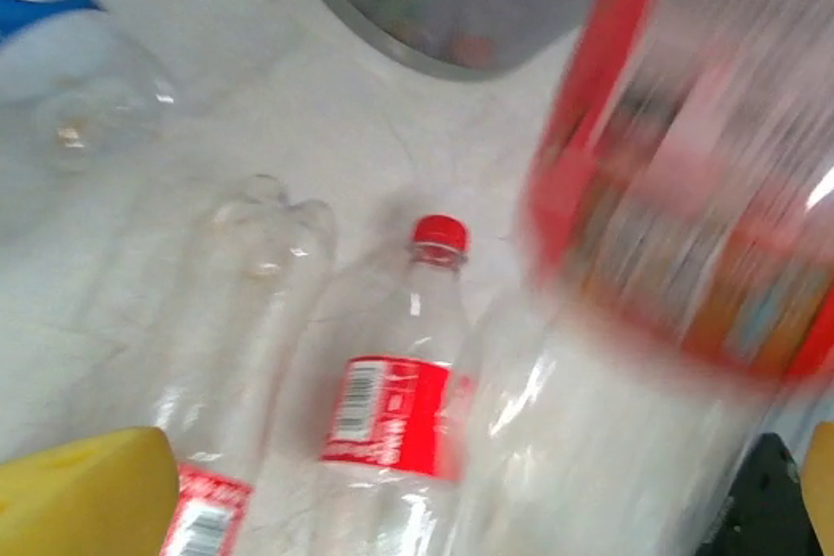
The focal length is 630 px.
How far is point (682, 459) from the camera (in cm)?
42.4
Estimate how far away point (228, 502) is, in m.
0.211
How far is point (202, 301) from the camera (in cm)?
28.1
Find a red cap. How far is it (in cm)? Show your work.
Pixel: (440, 230)
Opposite edges: (415, 225), (466, 237)
Apparent size = √((466 - 415)² + (237 - 225)²) = 52 px
Physical size ≈ 2.7 cm
Distance = focal length · physical size / apparent size = 630 · 2.7 / 52 = 32.7 cm
